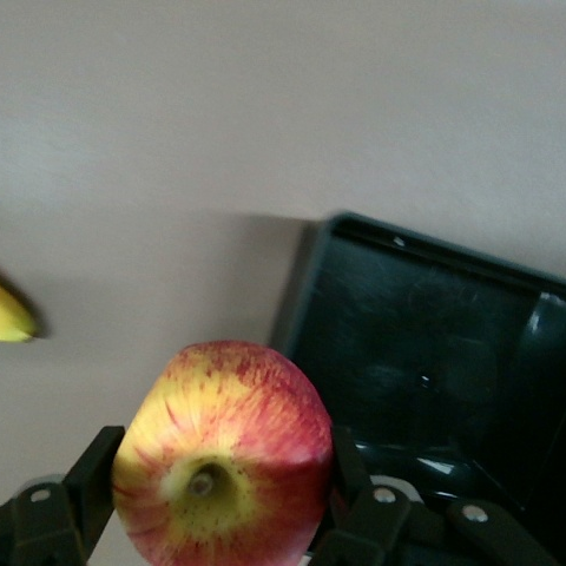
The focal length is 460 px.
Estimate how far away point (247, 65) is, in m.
0.354
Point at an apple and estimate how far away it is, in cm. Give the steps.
Location: (222, 471)
Endpoints: (117, 453), (331, 453)
Size in pixels = 331 - 117 = 214 px
Physical size ~ 6.3 cm
Distance = focal length * physical size / size in pixels = 460 * 6.3 / 214 = 13.5 cm
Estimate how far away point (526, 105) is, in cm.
37.7
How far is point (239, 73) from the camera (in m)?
0.355
